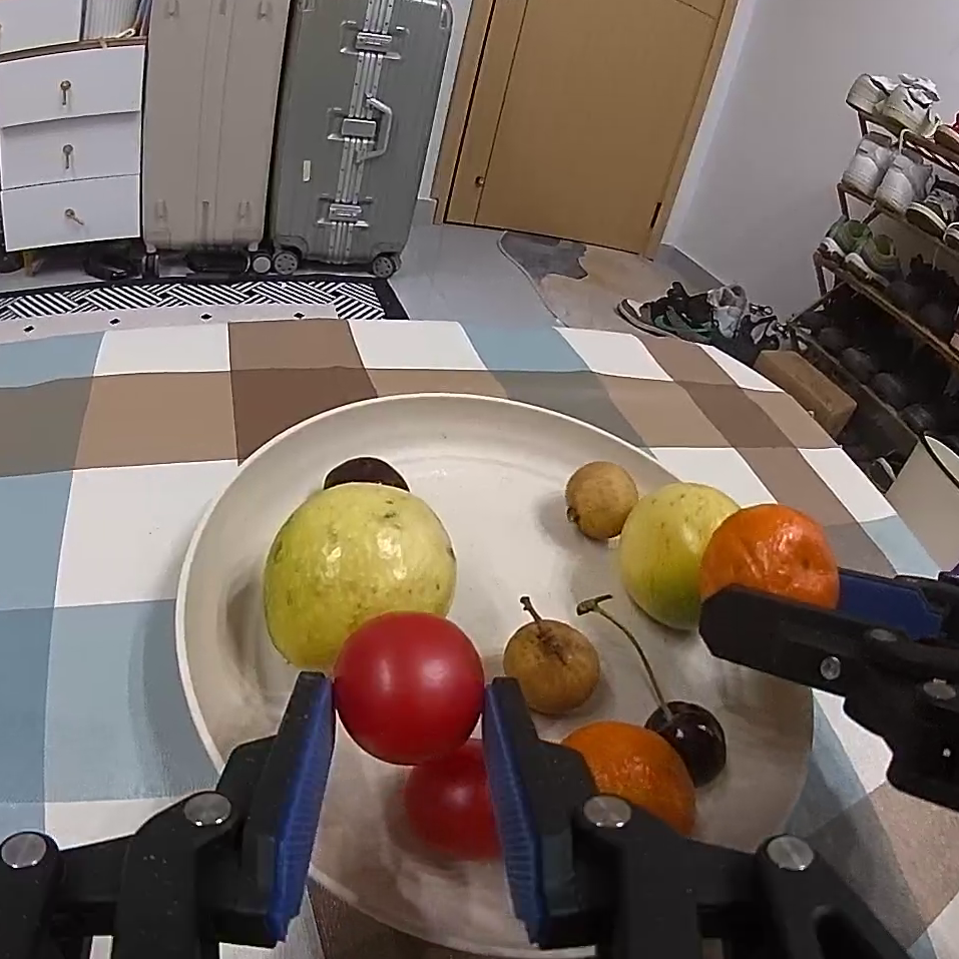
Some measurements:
closer to camera: the round white ceramic plate near x=493, y=463 or the red tomato near x=410, y=675?
A. the red tomato
B. the round white ceramic plate
Answer: A
Please check if the red tomato near x=410, y=675's width goes beyond 6cm.
A. Yes
B. No
Answer: B
Checking: how far is the round white ceramic plate near x=493, y=463 from the red tomato near x=410, y=675?
A. 14.2cm
B. 27.8cm
C. 54.2cm
D. 105.7cm
Answer: A
